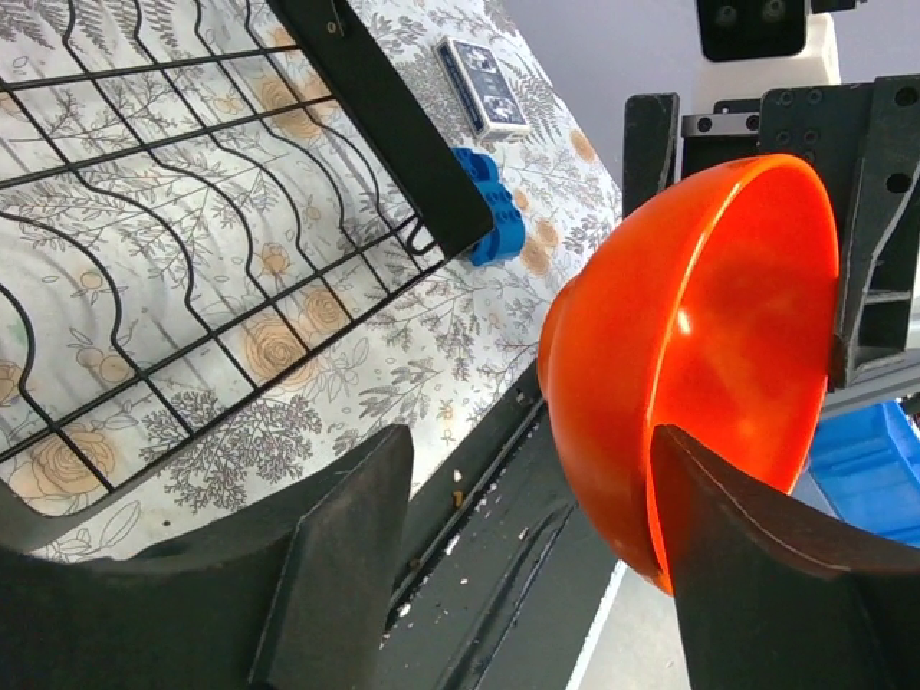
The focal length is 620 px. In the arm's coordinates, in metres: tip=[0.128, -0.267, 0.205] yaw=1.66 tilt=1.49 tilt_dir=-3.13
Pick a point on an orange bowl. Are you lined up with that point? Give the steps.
Orange bowl: at (682, 365)
Going straight down, the gripper lands at: (210, 569)
Error right in the picture ≈ 0.052 m
Error up in the picture ≈ 0.036 m
Picture right, in the arm's axes = (cos(yaw), sin(yaw)) = (cos(1.66), sin(1.66)) = (-0.089, 0.996)
Picture up, in the arm's axes = (-sin(yaw), cos(yaw)) = (-0.996, -0.089)
Move = error right · picture right + error up · picture up = 0.052 · (-0.089, 0.996) + 0.036 · (-0.996, -0.089) = (-0.040, 0.049) m
Goal = tip + move = (0.128, -0.267) + (-0.040, 0.049) = (0.088, -0.218) m
Distance to move = √((-0.040)² + 0.049²) = 0.063 m
Lined up (within 0.02 m)? 0.063 ≥ 0.02, so no
